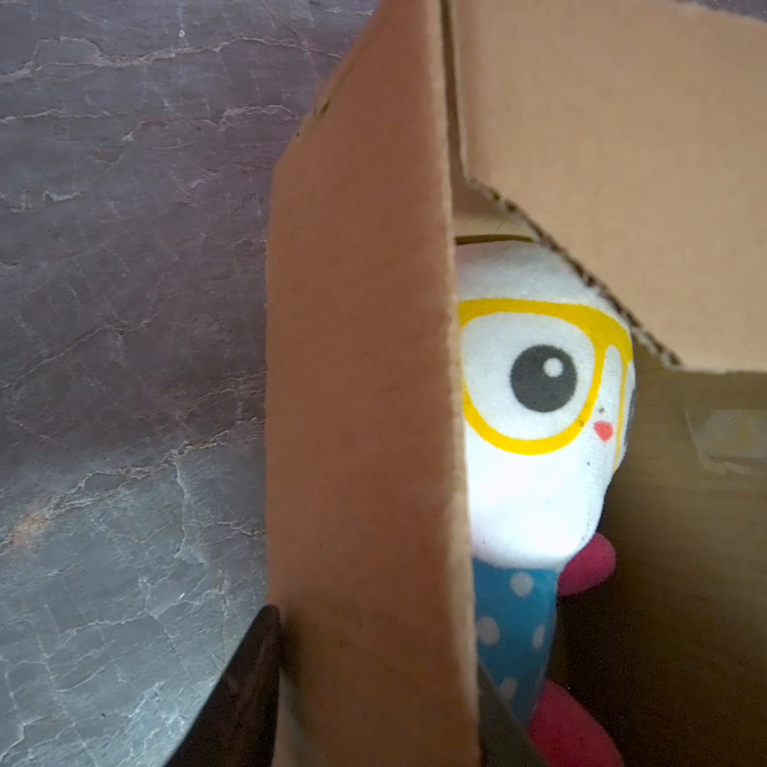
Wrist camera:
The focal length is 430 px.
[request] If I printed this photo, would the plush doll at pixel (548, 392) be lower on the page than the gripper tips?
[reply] no
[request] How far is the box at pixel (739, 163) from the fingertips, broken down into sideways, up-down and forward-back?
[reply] 6.7 cm to the right, then 8.6 cm up, then 1.9 cm forward
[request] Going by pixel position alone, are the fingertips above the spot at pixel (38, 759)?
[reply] yes
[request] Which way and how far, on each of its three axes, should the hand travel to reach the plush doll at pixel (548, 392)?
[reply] 6.0 cm to the right, then 2.6 cm up, then 5.3 cm forward
